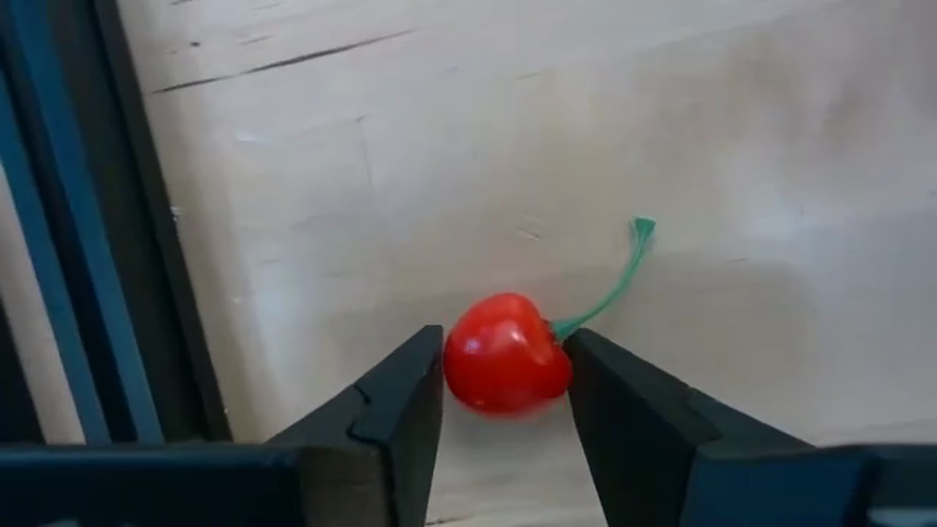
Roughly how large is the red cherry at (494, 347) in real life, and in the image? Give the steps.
Actual size ≈ 2.4 cm
Endpoints: (472, 307), (530, 411)
Size in pixels = sqrt((530 - 472)^2 + (411 - 307)^2) = 119 px
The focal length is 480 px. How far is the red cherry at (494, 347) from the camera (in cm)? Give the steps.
Distance = focal length * actual size / size in pixels = 480 * 2.4 / 119 = 9.7 cm
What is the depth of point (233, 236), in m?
0.115
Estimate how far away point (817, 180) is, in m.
0.099
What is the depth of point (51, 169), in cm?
10.4
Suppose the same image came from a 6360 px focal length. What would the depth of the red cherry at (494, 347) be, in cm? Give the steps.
Distance = focal length * actual size / size in pixels = 6360 * 2.4 / 119 = 128.3 cm
